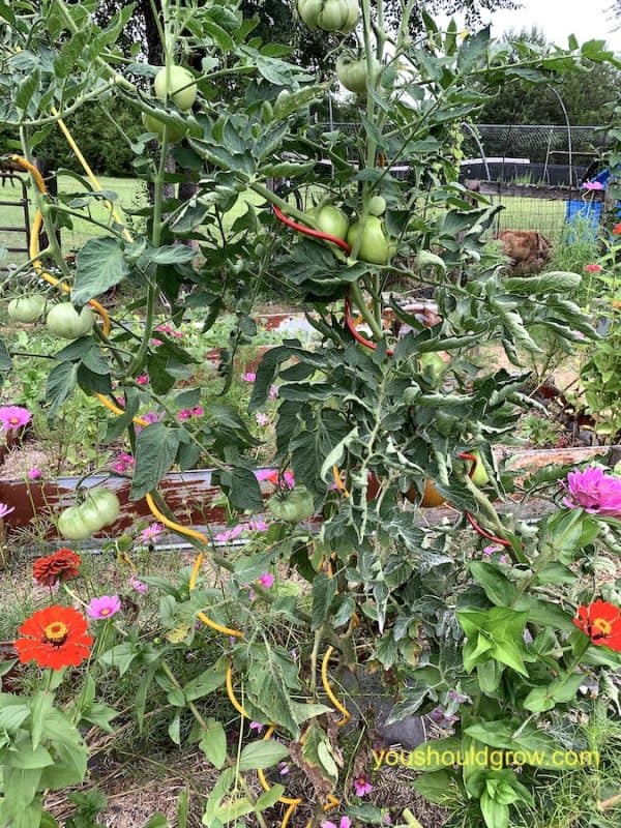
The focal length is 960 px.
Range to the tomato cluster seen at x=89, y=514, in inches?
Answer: 44.2 inches
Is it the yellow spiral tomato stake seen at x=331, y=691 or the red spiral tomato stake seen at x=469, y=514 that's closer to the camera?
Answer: the red spiral tomato stake
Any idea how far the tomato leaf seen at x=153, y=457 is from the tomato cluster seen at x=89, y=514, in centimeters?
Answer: 12.9 centimeters
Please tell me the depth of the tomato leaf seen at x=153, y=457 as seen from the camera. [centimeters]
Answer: 105.7 centimeters
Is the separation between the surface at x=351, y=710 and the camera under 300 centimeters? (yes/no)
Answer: yes
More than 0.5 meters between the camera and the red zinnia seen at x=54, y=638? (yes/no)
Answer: yes
